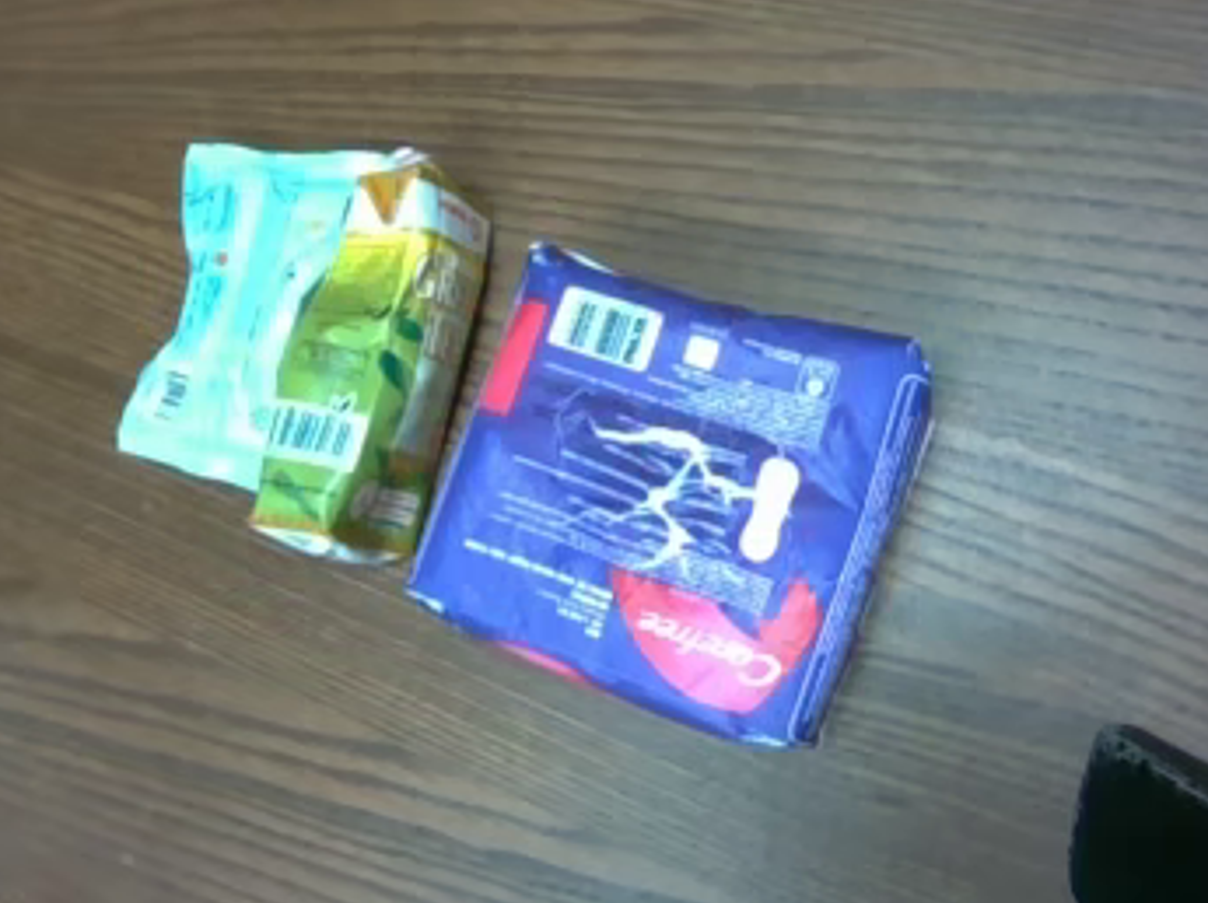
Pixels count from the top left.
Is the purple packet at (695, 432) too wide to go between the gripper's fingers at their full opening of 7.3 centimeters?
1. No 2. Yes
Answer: 2.
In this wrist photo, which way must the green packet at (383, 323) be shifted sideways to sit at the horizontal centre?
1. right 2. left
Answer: 1.
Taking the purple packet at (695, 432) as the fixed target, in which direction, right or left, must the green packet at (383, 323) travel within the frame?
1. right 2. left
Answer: 1.
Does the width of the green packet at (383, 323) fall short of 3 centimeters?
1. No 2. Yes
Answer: 1.
